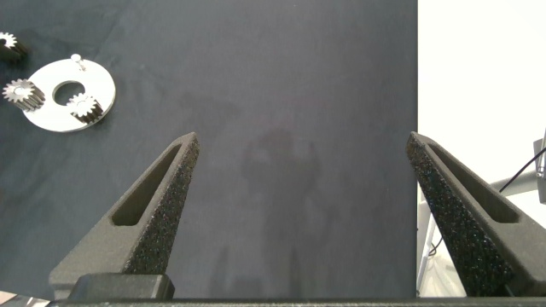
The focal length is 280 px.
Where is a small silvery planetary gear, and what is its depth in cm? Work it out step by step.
Location: (21, 93)
Opposite edges: (16, 106), (32, 82)
Span in pixels = √((32 - 16)² + (106 - 82)²) = 29 px
Actual span ≈ 4.3 cm
Depth = focal length · actual span / span in pixels = 280 · 4.3 / 29 = 41.5 cm
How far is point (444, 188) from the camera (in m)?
0.096
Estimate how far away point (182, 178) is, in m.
0.107
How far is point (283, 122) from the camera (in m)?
0.502
